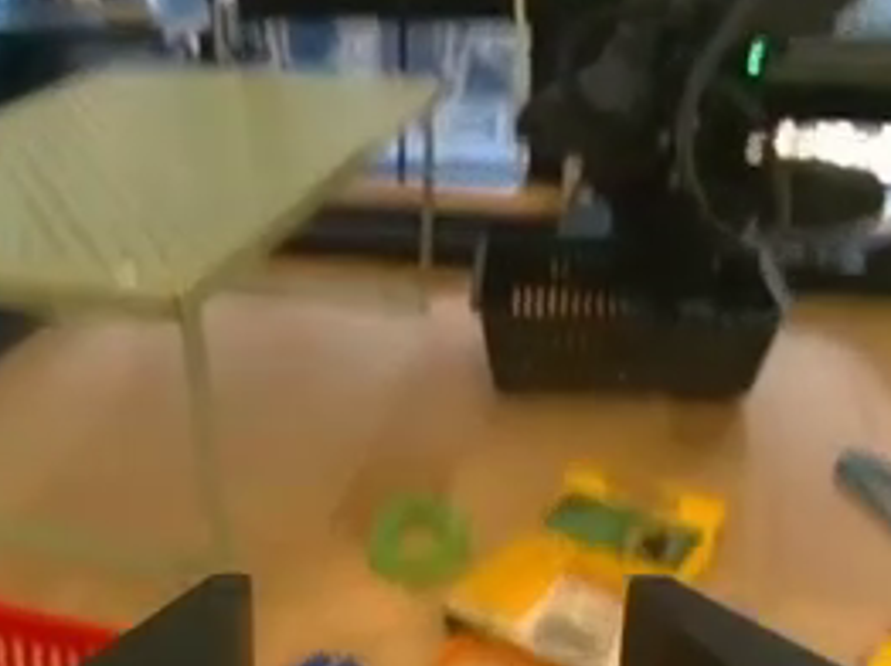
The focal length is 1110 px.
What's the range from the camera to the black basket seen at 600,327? 54.3 cm.
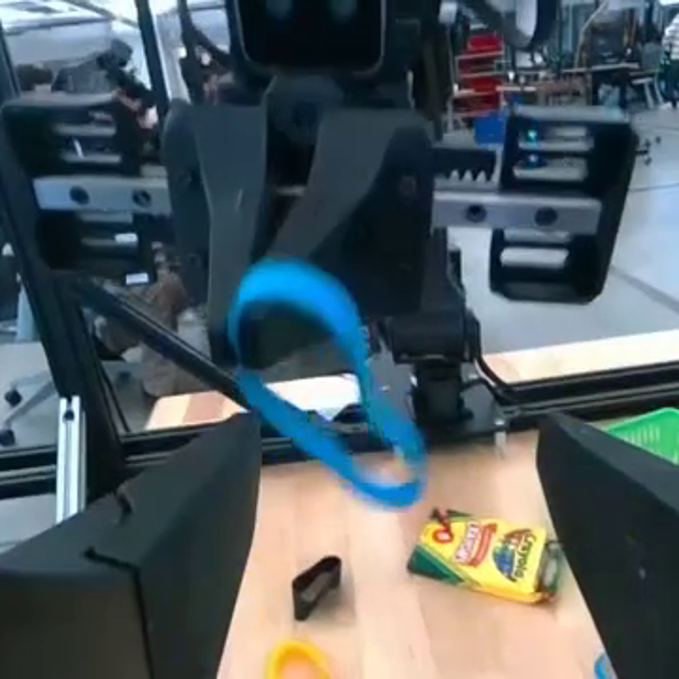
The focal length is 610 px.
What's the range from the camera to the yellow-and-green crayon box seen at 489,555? 48.2 cm.
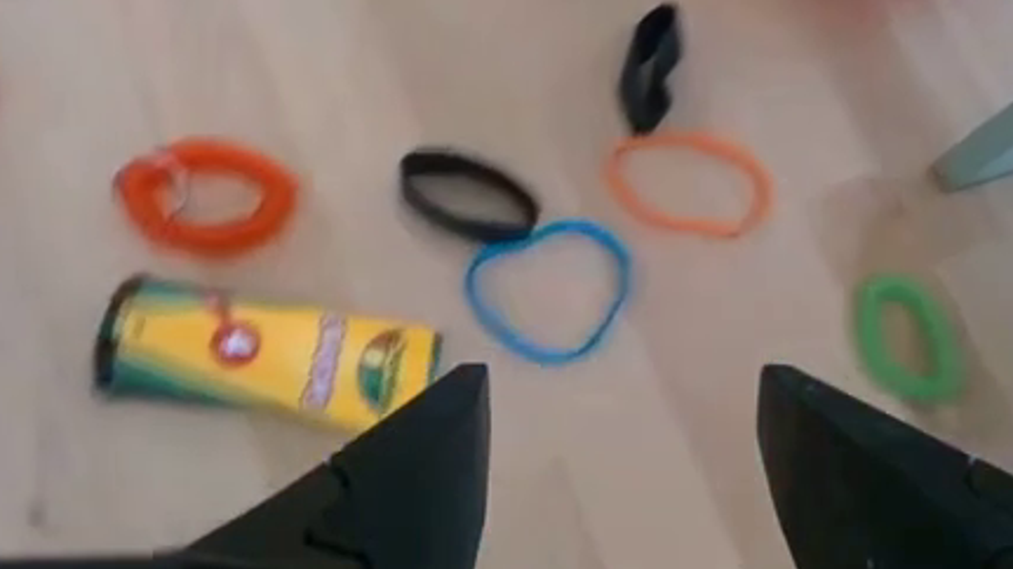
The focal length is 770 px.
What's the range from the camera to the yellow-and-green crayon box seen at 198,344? 24.2 cm.
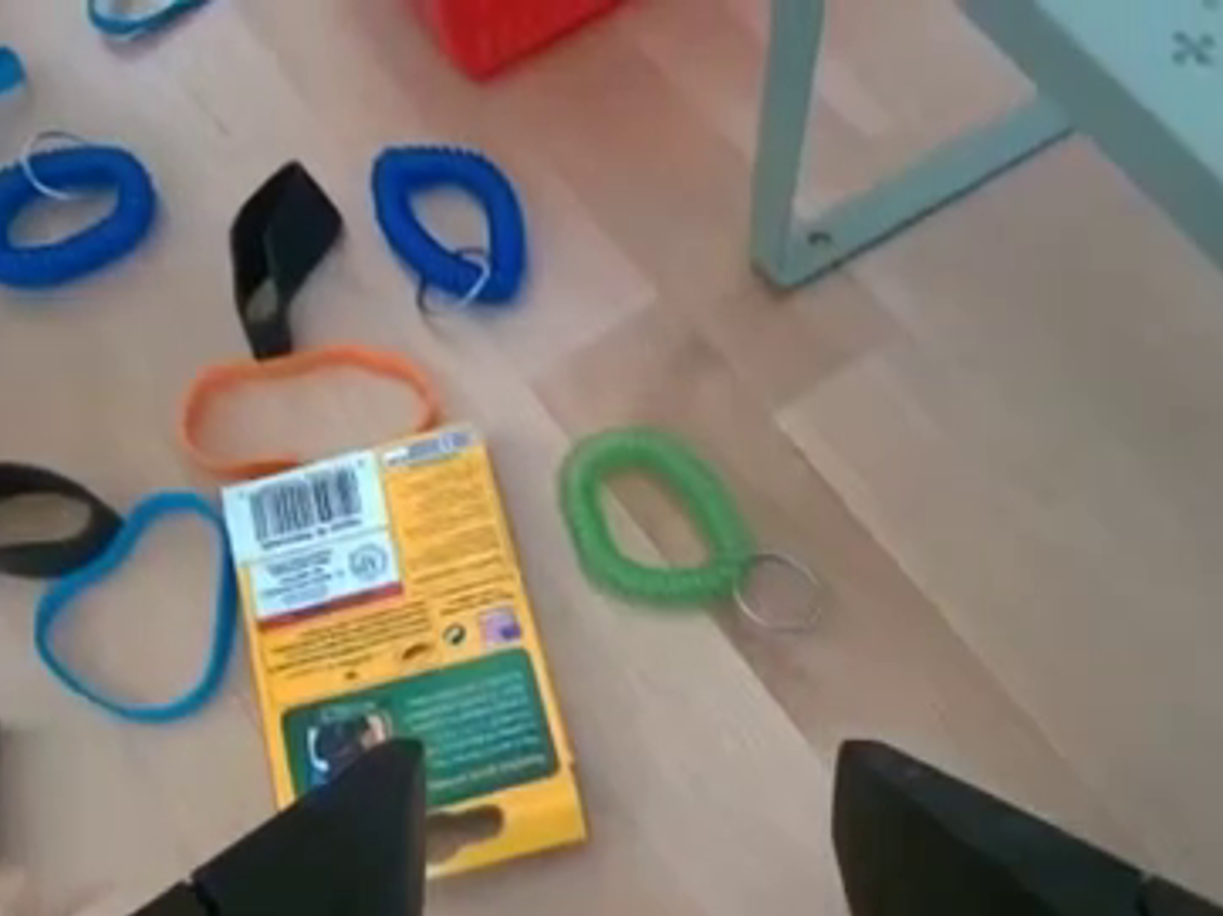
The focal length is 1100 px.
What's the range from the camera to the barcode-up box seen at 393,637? 27.2 cm.
